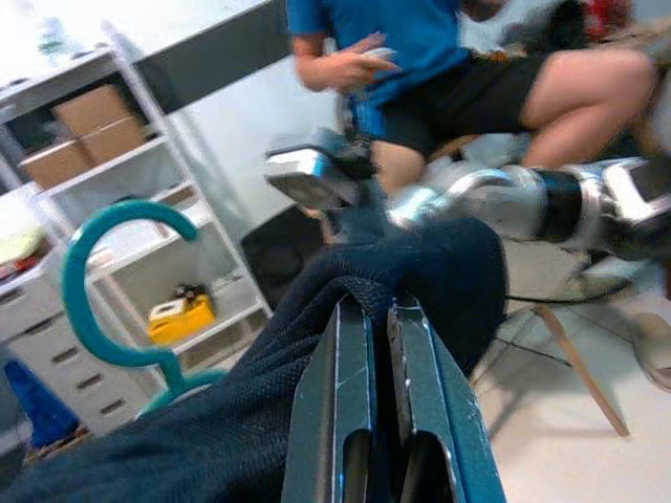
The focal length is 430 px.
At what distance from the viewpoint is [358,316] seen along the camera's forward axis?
3.39 inches

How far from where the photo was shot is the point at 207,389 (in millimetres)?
113

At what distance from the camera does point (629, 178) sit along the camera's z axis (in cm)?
29.4

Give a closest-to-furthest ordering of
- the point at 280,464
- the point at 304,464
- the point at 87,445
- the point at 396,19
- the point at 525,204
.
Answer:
the point at 304,464, the point at 280,464, the point at 87,445, the point at 525,204, the point at 396,19

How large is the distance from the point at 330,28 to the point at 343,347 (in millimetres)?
1021

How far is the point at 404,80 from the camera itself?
959 mm

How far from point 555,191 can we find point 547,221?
2.3cm

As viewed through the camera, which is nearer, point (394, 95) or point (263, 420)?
point (263, 420)

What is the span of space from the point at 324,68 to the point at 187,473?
927 mm

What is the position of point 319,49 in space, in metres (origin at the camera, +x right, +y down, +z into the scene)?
(-0.046, -0.458, 0.959)

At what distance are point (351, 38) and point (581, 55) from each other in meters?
0.483

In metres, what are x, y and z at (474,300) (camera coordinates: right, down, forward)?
(0.041, 0.015, 0.130)

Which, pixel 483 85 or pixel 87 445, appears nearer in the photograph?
pixel 87 445

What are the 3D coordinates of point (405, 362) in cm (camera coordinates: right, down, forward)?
(1.1, 1.9, 7.4)

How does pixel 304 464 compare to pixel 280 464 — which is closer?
pixel 304 464

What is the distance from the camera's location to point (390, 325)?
0.087m

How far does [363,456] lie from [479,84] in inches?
39.76

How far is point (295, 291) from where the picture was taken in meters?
0.121

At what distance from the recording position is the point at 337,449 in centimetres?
6.1

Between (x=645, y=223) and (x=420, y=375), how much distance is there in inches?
11.33

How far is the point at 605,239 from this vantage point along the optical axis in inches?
12.14

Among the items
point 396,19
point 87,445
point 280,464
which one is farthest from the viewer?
point 396,19

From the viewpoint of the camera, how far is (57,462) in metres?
0.144
